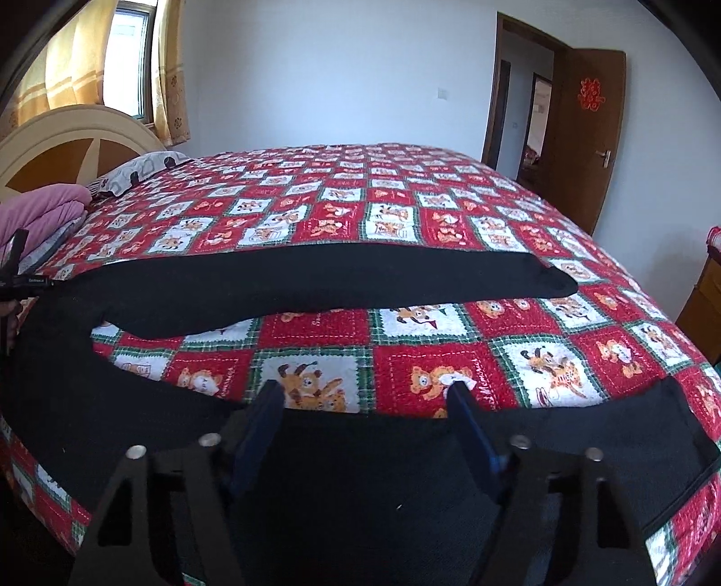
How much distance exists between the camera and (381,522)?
3.77 inches

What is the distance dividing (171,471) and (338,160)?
0.917 m

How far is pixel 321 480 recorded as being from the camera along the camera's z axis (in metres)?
0.113

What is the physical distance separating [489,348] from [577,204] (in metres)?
2.414

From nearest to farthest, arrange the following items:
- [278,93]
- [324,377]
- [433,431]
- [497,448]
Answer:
[497,448]
[433,431]
[324,377]
[278,93]

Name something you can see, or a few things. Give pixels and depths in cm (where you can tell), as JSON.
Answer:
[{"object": "pillow", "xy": [135, 174]}, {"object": "red patchwork bedspread", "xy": [406, 343], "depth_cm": 20.2}, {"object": "brown door", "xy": [586, 136]}, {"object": "folded pink blanket", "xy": [40, 212]}, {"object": "headboard", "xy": [67, 140]}]

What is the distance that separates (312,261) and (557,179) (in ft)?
8.660

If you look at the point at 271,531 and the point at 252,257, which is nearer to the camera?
the point at 271,531

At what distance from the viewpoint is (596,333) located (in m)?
0.195

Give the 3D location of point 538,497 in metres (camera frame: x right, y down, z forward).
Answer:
(0.043, 0.048, 0.042)

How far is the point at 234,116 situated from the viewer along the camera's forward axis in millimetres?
1703

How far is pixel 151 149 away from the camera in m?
1.091

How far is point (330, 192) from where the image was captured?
0.506 m

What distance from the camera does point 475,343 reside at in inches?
7.79

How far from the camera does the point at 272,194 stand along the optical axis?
542mm

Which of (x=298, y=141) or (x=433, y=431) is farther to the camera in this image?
(x=298, y=141)

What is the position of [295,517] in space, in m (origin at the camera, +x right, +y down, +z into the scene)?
(-0.032, 0.108, 0.099)

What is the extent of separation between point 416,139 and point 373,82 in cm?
57.6
